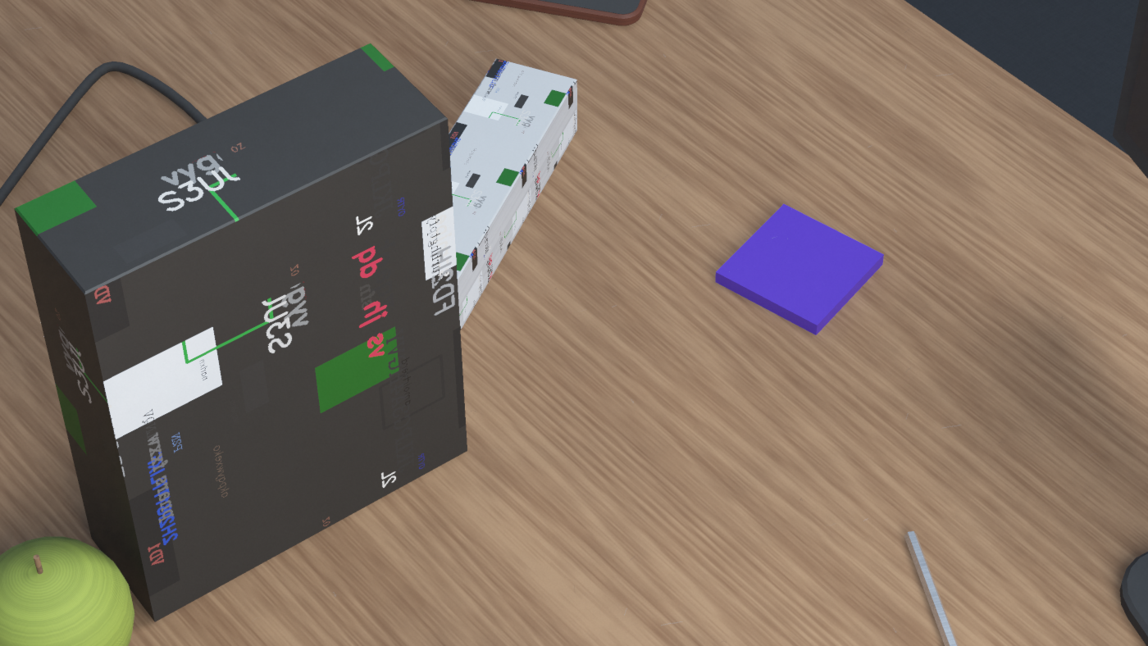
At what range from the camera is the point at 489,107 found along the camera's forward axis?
4.326 ft

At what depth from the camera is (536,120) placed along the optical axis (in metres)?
1.31

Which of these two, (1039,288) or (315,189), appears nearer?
(315,189)

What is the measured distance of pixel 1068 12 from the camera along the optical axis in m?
2.49

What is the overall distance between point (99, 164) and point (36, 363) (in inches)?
5.54

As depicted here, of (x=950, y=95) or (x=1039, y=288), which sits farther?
(x=950, y=95)

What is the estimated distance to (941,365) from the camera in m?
1.25

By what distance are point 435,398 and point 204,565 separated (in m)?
0.13

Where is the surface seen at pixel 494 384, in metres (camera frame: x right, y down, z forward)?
(-0.038, 0.030, 1.239)

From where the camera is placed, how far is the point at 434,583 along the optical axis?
115.8 cm

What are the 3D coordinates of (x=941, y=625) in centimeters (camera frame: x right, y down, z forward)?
(16.2, 13.4, 113.4)

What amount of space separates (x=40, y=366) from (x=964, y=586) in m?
0.46

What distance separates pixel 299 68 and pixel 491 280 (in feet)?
0.63

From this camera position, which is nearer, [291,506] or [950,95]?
[291,506]

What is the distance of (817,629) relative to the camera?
1.14 metres

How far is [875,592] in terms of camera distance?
1153mm

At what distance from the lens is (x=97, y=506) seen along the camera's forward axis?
1136 millimetres
